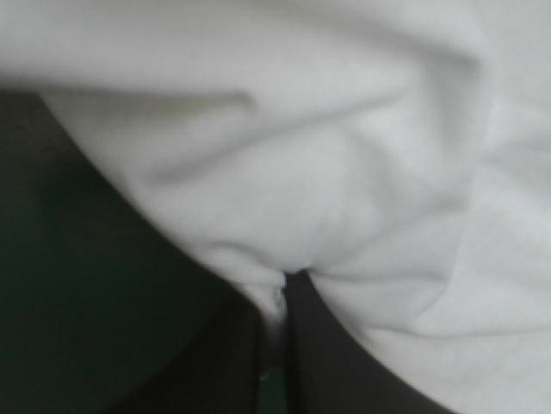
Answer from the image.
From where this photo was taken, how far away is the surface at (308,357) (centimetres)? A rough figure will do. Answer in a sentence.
Judging by eye, the surface at (308,357) is 7 centimetres from the camera.

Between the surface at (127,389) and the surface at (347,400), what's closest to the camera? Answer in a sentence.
Out of the surface at (127,389) and the surface at (347,400), closest to the camera is the surface at (347,400).

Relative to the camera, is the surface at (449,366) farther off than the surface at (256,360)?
yes

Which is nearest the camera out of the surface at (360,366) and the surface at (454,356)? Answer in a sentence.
Of the surface at (360,366) and the surface at (454,356), the one in front from the camera's view is the surface at (360,366).

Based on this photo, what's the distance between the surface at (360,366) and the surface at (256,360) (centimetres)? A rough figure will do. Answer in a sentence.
The vector from the surface at (360,366) to the surface at (256,360) has a length of 2 centimetres.

